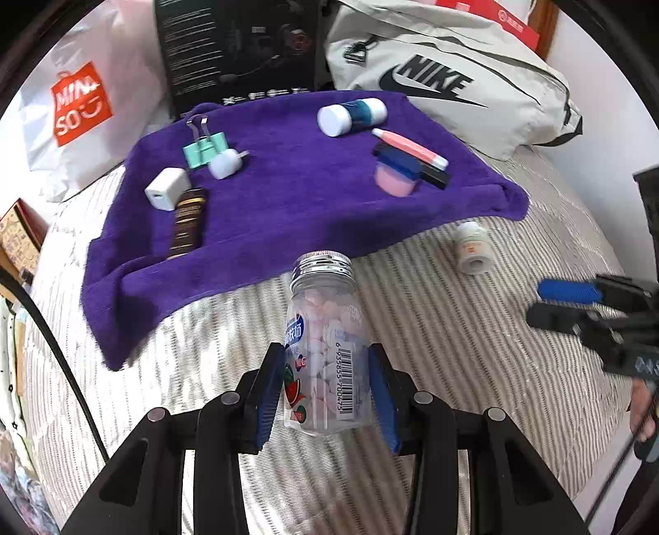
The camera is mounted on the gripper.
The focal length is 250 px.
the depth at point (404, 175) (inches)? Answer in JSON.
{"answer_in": 6.9}
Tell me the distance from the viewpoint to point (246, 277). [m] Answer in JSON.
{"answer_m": 0.152}
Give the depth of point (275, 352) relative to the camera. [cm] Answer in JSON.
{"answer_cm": 10.4}
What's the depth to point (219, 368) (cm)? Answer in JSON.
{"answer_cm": 13.5}
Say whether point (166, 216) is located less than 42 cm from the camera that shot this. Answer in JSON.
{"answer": true}
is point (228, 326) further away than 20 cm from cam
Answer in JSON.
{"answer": false}
